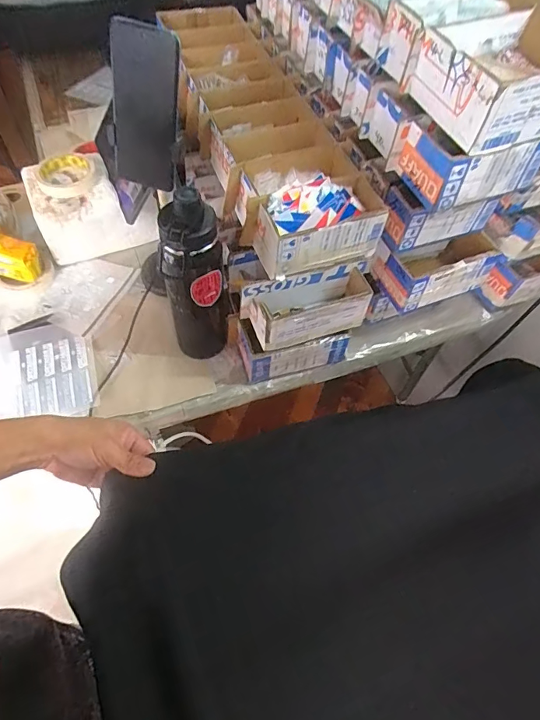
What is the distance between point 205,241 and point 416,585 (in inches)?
16.86

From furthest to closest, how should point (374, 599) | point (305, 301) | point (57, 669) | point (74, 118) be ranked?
point (74, 118) > point (305, 301) > point (374, 599) > point (57, 669)

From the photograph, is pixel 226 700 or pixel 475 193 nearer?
pixel 226 700

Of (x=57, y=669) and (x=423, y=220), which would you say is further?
(x=423, y=220)

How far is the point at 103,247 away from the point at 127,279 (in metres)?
0.09

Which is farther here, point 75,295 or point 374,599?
point 75,295

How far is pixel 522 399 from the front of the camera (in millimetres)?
551

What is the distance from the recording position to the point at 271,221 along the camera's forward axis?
560 millimetres

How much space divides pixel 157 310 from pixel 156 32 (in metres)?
0.41

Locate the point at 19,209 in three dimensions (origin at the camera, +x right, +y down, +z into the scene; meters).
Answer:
(-0.522, -0.313, 0.932)

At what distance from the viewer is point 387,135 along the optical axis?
0.62 metres

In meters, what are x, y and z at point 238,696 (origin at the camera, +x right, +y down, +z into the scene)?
(-0.029, 0.312, 0.416)

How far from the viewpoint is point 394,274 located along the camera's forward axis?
667mm

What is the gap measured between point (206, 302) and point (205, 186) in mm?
245

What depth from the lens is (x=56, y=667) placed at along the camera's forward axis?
0.39m

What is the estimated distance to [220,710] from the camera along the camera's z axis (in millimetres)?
411

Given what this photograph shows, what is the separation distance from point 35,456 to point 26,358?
0.29 meters

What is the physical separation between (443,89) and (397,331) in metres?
0.37

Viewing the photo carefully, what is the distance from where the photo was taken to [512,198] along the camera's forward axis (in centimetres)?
64.6

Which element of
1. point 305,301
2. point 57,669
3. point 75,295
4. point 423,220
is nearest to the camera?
point 57,669

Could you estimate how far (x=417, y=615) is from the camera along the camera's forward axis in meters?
0.43

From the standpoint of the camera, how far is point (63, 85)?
133.5 cm

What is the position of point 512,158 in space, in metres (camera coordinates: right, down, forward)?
(0.288, -0.240, 0.533)
